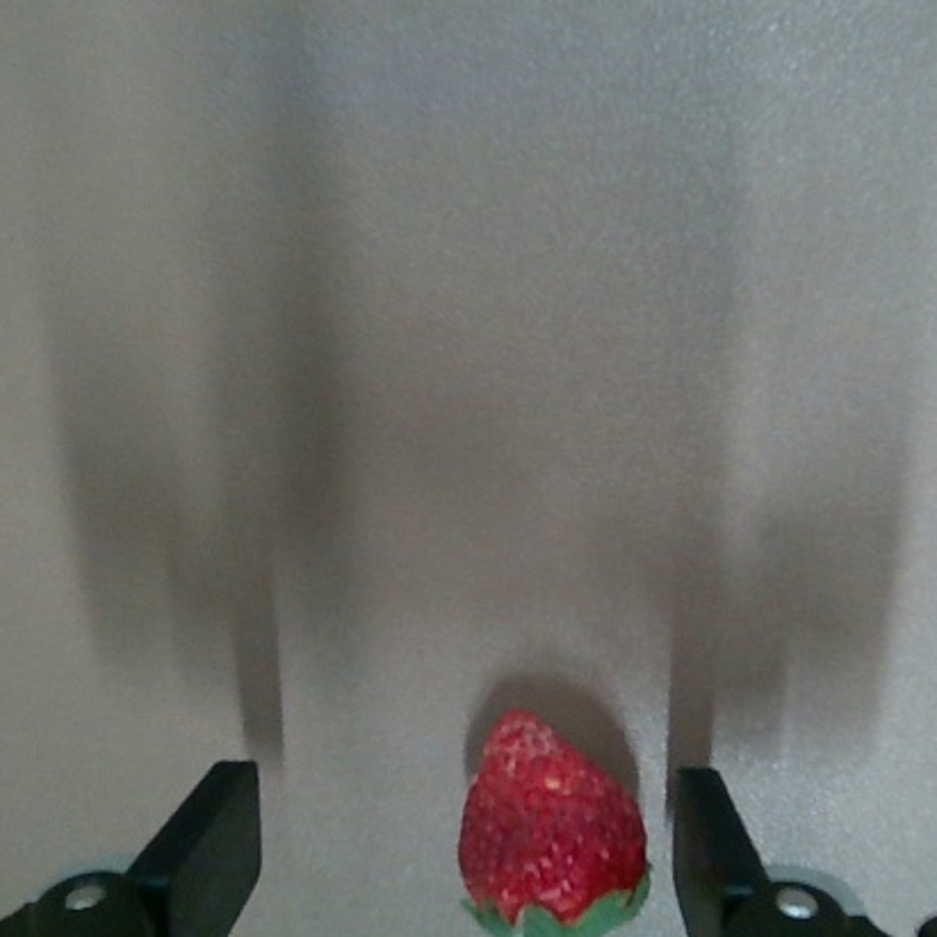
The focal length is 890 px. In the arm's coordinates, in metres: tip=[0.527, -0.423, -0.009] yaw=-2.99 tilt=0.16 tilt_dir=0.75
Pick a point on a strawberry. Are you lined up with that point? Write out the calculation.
Strawberry: at (552, 840)
Where the gripper would land: (466, 831)
Offset right in the picture ≈ 0.019 m
Offset up in the picture ≈ 0.015 m
Picture right, in the arm's axes = (cos(yaw), sin(yaw)) = (cos(-2.99), sin(-2.99)) = (-0.989, -0.151)
Picture up, in the arm's axes = (-sin(yaw), cos(yaw)) = (0.151, -0.989)
Move = offset right × picture right + offset up × picture up = 0.019 × (-0.989, -0.151) + 0.015 × (0.151, -0.989) = (-0.017, -0.018) m
Target = tip + move = (0.527, -0.423) + (-0.017, -0.018) = (0.510, -0.441) m
Length of the move = √((-0.017)² + (-0.018)²) = 0.025 m
Lined up (within 0.02 m)? 0.025 ≥ 0.02, so no
